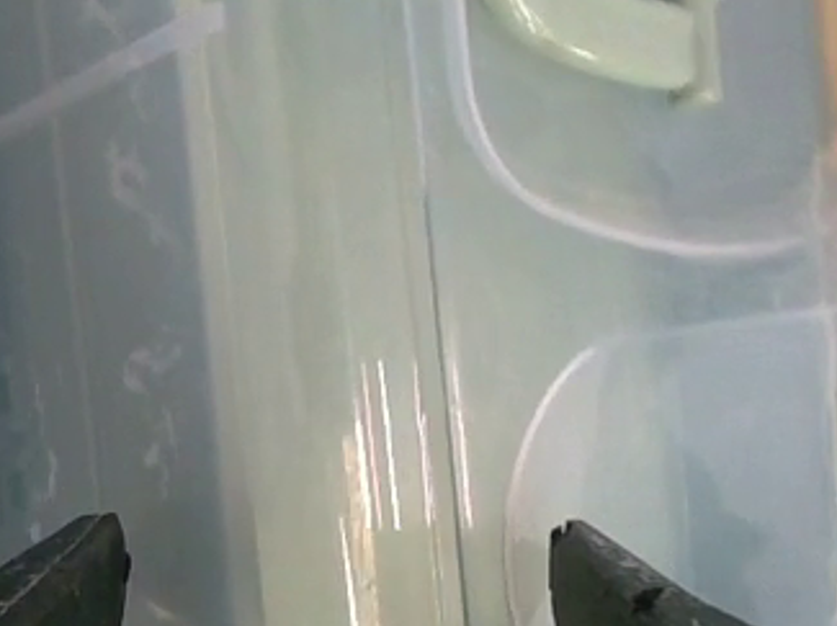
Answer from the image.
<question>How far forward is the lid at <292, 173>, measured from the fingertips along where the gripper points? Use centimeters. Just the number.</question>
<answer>2.8</answer>
